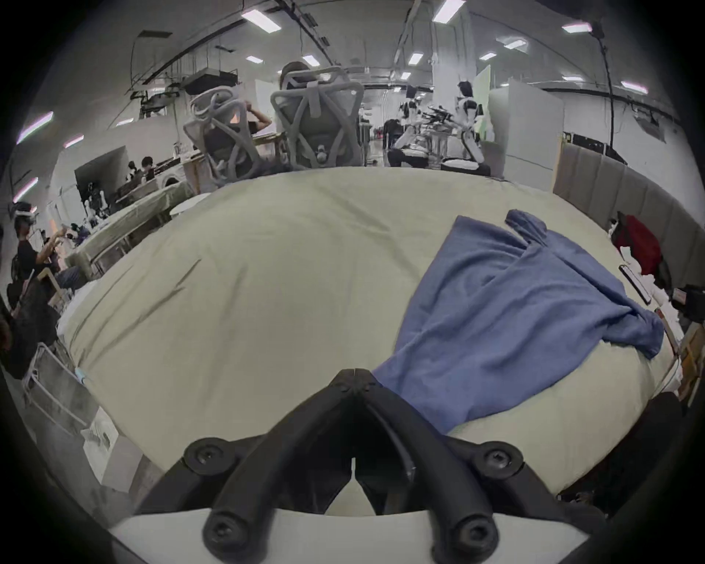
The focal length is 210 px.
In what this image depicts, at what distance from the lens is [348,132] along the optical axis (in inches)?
40.86

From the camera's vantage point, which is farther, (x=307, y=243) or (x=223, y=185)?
(x=223, y=185)

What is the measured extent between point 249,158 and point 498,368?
64.41 inches

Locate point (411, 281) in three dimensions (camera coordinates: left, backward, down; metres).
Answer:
(-0.075, -0.263, -0.002)

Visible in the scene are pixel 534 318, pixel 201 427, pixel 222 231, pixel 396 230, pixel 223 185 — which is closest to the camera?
pixel 201 427

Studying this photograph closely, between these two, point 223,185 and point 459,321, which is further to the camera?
point 223,185

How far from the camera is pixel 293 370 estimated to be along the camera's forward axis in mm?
176

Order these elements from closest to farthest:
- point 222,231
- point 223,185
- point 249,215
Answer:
point 222,231 → point 249,215 → point 223,185

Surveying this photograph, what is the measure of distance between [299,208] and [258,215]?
11.2cm

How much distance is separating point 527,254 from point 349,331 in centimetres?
32.3

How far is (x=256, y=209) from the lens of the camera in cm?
52.4

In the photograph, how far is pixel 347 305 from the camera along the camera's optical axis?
23.7 centimetres

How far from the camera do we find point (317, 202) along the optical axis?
524mm

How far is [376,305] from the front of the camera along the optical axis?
0.235m

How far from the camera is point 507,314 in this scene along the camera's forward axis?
0.645 feet

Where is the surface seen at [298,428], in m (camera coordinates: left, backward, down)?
(0.020, -0.063, 0.053)

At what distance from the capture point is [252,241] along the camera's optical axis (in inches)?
14.67

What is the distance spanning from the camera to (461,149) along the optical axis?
2.612m

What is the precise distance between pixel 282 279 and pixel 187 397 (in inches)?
7.50

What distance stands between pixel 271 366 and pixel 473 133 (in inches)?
130.43

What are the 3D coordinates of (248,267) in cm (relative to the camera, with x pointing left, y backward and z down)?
(16.7, -30.5, -2.4)

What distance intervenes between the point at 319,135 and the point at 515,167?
2.889 meters

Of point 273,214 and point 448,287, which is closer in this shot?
point 448,287
